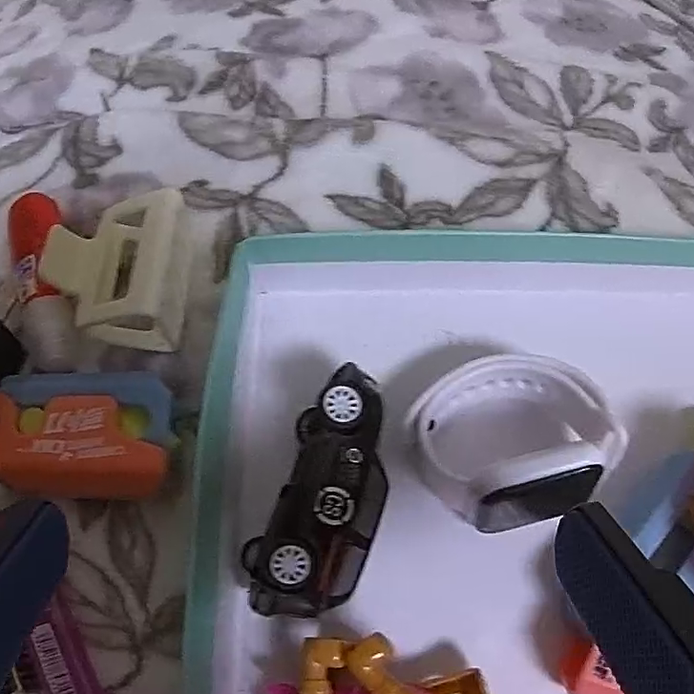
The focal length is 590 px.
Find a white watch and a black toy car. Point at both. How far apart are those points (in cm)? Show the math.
White watch: pixel (515, 440), depth ≈ 17.5 cm
Black toy car: pixel (304, 569), depth ≈ 13.6 cm
Offset in the image plane ≈ 7.1 cm
Depth offset = 17.5 − 13.6 = 3.9 cm
Straight-line distance = √(offset in the image plane² + depth offset²) = √(7.1² + 3.9²) = 8.1 cm
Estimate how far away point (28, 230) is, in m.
0.21
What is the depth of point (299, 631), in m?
0.16
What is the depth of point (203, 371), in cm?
19.9
